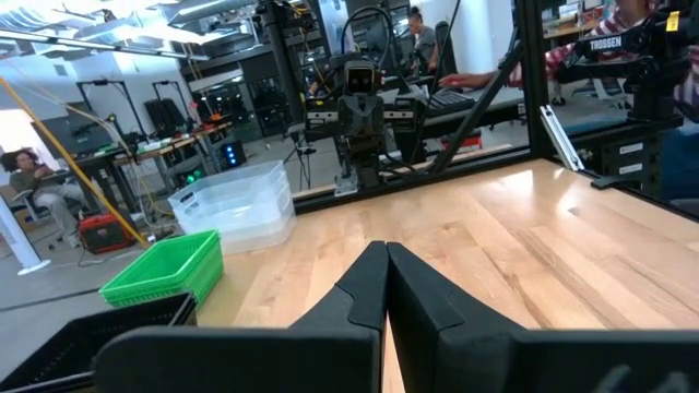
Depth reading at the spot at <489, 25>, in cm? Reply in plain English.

Around 376.8 cm.

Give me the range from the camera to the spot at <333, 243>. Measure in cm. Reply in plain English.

It's roughly 58.8 cm from the lens.

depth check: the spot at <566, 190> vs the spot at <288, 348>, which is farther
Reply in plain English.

The more distant is the spot at <566, 190>.

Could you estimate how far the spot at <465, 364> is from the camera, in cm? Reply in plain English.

Around 4.8 cm.

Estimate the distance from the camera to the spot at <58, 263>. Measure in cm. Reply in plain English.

Estimated at 386.0 cm.

